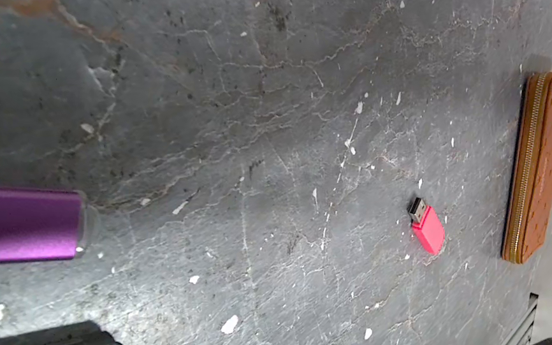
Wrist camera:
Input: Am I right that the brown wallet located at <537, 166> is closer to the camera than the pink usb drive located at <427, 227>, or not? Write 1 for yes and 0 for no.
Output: 0
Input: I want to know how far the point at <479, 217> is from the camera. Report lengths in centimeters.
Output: 36.5cm
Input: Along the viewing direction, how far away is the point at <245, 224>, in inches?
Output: 6.9in
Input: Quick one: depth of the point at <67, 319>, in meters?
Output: 0.137m
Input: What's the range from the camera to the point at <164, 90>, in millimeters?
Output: 148mm
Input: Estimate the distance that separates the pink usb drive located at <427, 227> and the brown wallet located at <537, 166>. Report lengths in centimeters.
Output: 20.9cm
